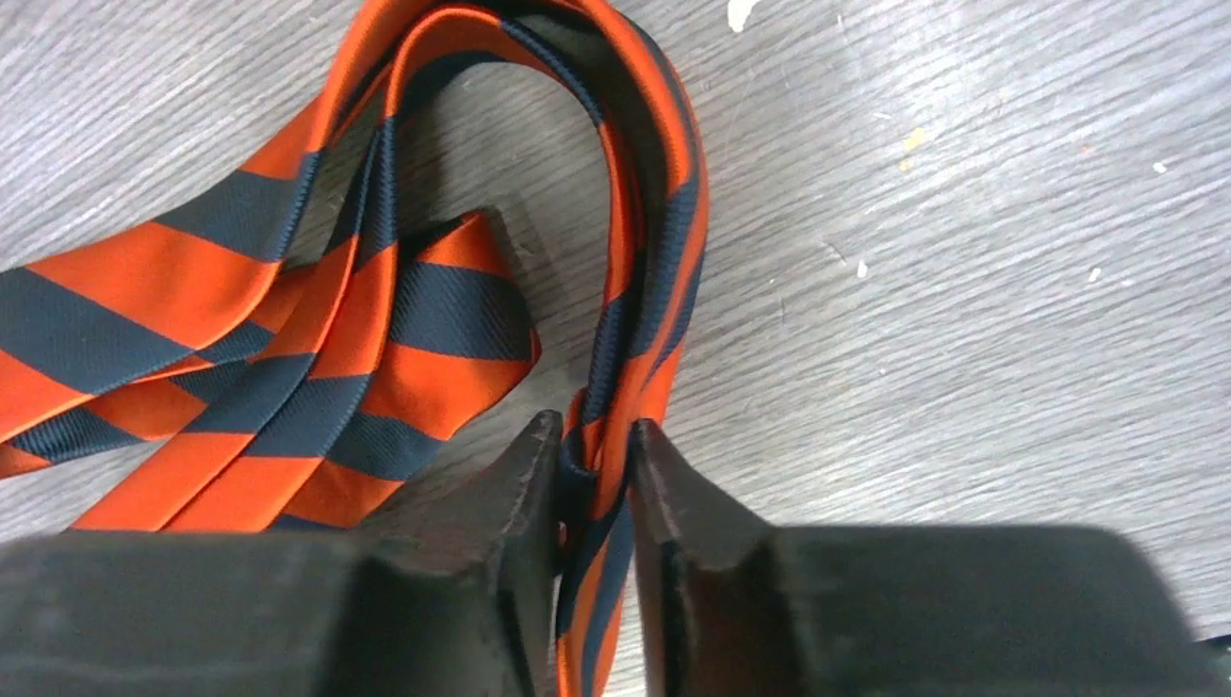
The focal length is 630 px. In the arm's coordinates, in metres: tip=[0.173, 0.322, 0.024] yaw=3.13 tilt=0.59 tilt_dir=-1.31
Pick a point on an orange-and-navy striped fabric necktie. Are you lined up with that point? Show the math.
Orange-and-navy striped fabric necktie: pixel (305, 373)
Where the gripper would land: (595, 432)
Gap right in the picture ~ -0.066 m
Gap up in the picture ~ 0.015 m
Picture right, in the arm's axes = (cos(yaw), sin(yaw)) = (cos(3.13), sin(3.13)) = (-1.000, 0.012)
Picture up, in the arm's axes = (-sin(yaw), cos(yaw)) = (-0.012, -1.000)
Move = gap right * picture right + gap up * picture up = -0.066 * (-1.000, 0.012) + 0.015 * (-0.012, -1.000) = (0.066, -0.016) m
Goal = tip + move = (0.173, 0.322) + (0.066, -0.016) = (0.239, 0.306) m
Distance to move = sqrt(0.066**2 + (-0.016)**2) = 0.068 m
Lined up (within 0.02 m)? 0.068 >= 0.02, so no
